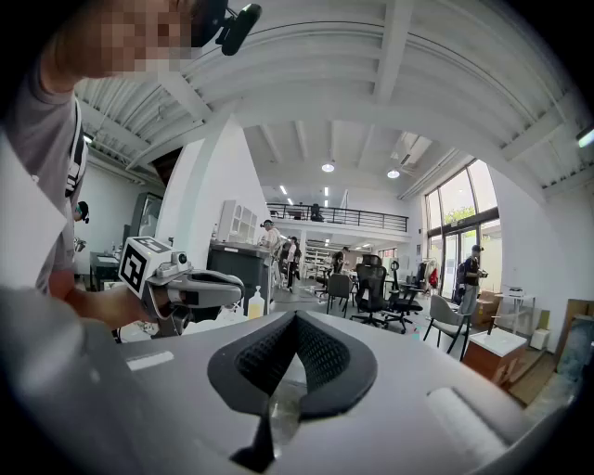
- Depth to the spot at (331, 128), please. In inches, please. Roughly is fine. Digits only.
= 179
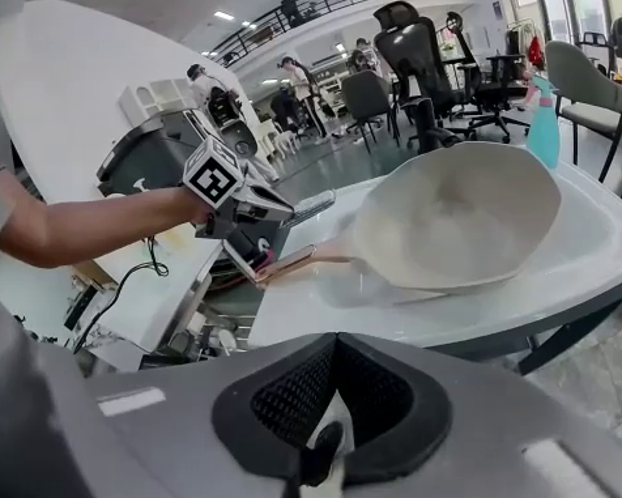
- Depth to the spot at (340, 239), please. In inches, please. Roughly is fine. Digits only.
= 13
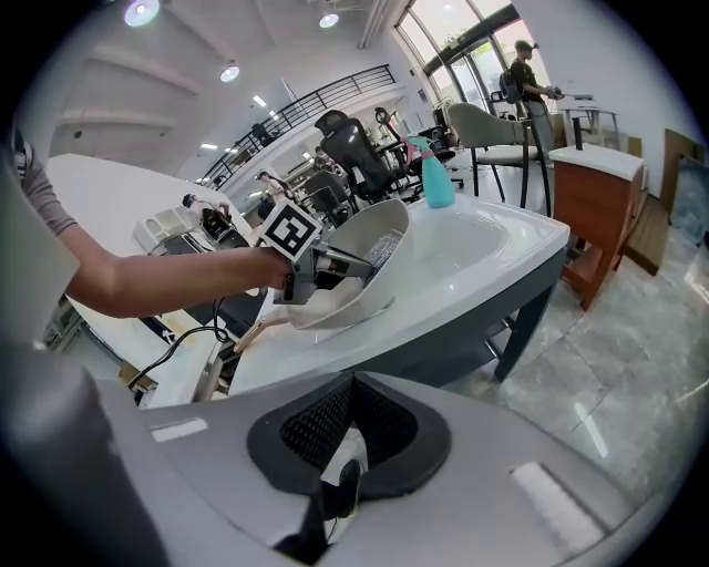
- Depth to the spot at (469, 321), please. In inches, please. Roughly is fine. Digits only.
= 8
